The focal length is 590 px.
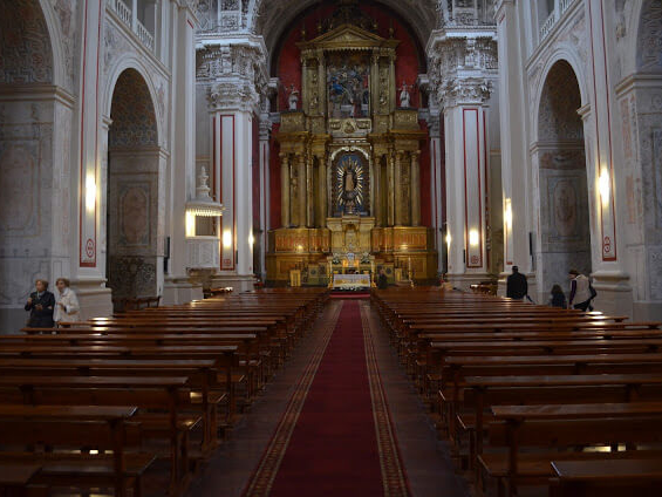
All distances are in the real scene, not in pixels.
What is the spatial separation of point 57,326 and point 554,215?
9.88 meters

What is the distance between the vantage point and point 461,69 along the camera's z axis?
19440 mm

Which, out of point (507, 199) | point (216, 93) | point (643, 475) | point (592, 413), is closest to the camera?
point (643, 475)

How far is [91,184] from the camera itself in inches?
378

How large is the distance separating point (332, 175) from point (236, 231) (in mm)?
9551

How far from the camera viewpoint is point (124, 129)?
42.9 ft

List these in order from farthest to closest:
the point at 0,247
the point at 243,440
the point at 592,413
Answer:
the point at 0,247
the point at 243,440
the point at 592,413

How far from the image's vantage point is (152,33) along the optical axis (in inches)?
534

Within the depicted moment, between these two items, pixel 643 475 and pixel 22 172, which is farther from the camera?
pixel 22 172

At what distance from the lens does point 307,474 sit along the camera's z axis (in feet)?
12.1

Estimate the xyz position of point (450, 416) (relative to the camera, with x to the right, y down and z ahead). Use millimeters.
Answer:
(859, 1207, 4251)

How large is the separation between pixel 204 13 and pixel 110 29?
1024 cm

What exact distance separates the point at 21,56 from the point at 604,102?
896 centimetres

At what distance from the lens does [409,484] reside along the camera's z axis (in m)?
3.53

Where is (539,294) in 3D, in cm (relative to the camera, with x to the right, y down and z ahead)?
(444, 99, 1260)

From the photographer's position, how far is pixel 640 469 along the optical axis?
1.77 m

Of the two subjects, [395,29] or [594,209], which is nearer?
[594,209]

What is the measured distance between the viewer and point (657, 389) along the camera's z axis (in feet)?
10.2

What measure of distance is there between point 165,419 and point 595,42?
919 centimetres

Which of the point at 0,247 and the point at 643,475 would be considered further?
the point at 0,247

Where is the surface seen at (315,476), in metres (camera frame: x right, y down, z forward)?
(-0.09, 1.40, 3.63)

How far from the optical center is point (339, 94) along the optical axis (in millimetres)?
27733

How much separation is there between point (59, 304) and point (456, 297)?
319 inches
